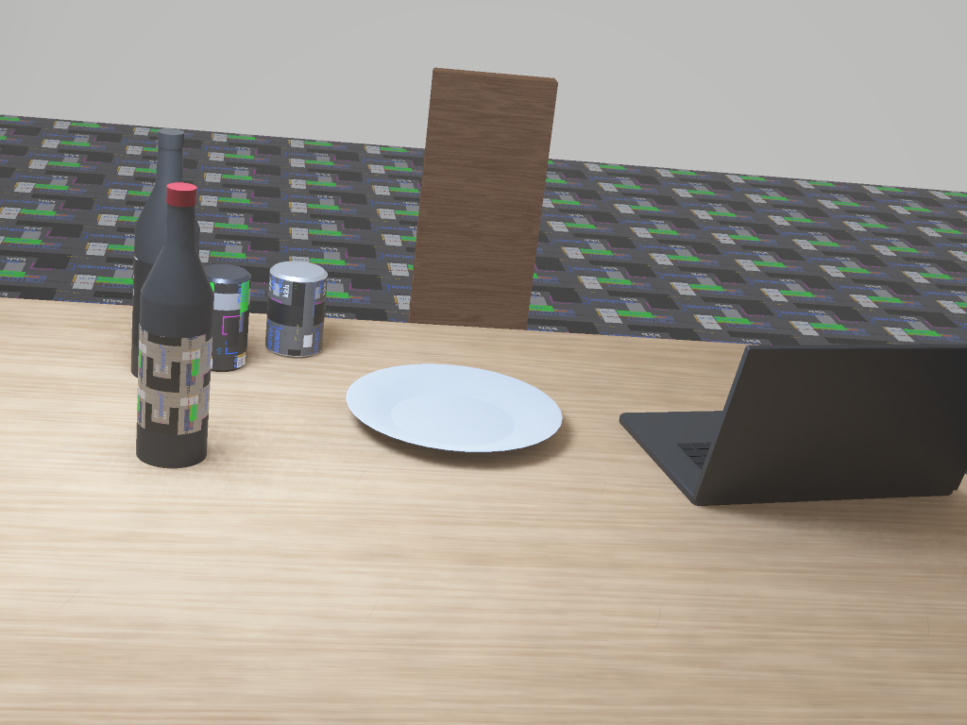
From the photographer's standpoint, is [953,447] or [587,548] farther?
[953,447]

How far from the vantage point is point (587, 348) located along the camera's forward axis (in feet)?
6.856

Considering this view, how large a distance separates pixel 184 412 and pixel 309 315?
0.362m

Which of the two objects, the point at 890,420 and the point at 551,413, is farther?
the point at 551,413

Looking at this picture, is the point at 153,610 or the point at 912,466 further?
the point at 912,466

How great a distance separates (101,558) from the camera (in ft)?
4.641

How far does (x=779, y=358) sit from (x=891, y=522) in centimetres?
26.9

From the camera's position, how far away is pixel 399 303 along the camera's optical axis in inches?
179.03

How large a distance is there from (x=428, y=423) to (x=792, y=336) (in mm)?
3068

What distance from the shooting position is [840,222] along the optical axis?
605.4 cm

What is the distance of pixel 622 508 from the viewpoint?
1636 millimetres

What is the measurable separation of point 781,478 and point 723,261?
12.326ft

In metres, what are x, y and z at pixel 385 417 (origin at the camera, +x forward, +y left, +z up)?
(1.776, 0.116, -0.065)

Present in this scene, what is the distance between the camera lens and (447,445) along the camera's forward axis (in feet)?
5.661

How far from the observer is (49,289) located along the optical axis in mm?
4325

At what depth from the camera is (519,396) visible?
186.2 centimetres

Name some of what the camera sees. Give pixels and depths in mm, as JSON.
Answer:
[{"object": "laptop", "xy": [821, 427], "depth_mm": 1634}, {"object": "bottle", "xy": [175, 345], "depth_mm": 1553}]

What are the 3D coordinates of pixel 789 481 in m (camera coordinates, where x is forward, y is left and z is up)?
(1.676, -0.342, -0.133)
